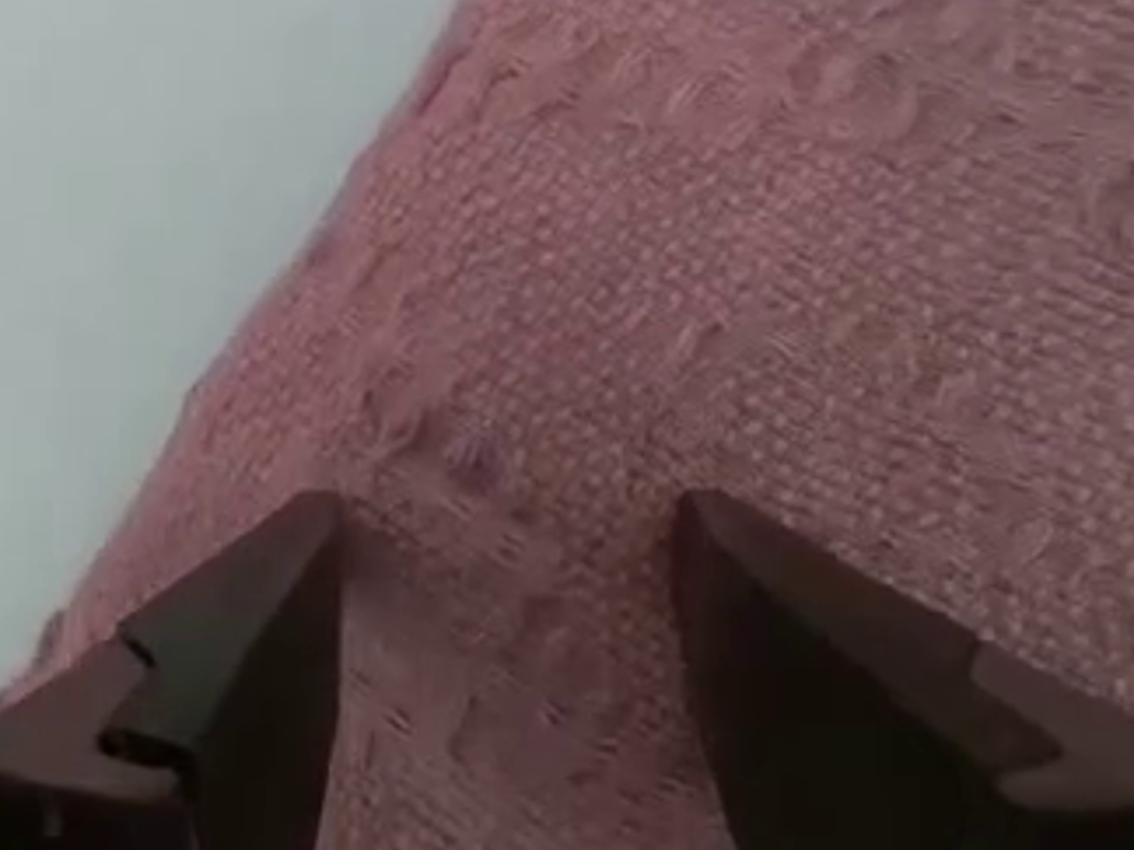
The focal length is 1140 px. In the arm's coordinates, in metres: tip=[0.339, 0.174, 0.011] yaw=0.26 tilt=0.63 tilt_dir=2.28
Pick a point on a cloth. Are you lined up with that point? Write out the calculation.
Cloth: at (502, 557)
Going straight down, the gripper lands at: (527, 547)
Gap right in the image ≈ -0.003 m
Gap up in the image ≈ 0.000 m
Image right, in the arm's axes = (cos(yaw), sin(yaw)) = (cos(0.26), sin(0.26)) = (0.966, 0.257)
Image up, in the arm's axes = (-sin(yaw), cos(yaw)) = (-0.257, 0.966)
Move = gap right × image right + gap up × image up = -0.003 × (0.966, 0.257) + 0.000 × (-0.257, 0.966) = (-0.003, -0.001) m
New position = tip + move = (0.339, 0.174) + (-0.003, -0.001) = (0.336, 0.173) m
Distance to move = √((-0.003)² + (-0.001)²) = 0.003 m
Lined up (within 0.02 m)? 0.003 < 0.02, so yes
